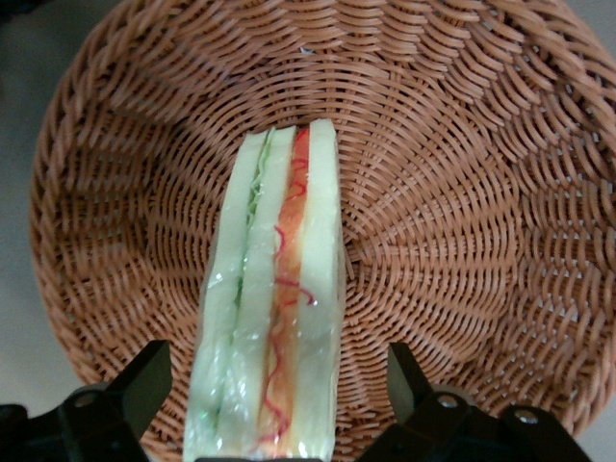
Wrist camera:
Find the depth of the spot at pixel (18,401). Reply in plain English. The spot at pixel (18,401) lies at roughly 286 millimetres from the camera.
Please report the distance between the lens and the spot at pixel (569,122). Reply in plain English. The range from the camera to the spot at pixel (569,122) is 156 millimetres.
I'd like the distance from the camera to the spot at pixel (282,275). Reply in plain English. In camera coordinates, the spot at pixel (282,275) has a depth of 141 millimetres.
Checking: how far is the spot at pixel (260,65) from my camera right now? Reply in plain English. The spot at pixel (260,65) has a depth from the camera of 196 millimetres.
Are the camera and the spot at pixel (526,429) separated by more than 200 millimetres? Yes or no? No
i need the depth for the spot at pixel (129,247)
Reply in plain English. Measured from the camera, the spot at pixel (129,247) is 224 millimetres away.
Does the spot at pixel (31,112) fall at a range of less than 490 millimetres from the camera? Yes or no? Yes
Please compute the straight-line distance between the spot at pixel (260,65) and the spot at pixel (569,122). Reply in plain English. The distance of the spot at pixel (260,65) from the spot at pixel (569,122) is about 147 millimetres.
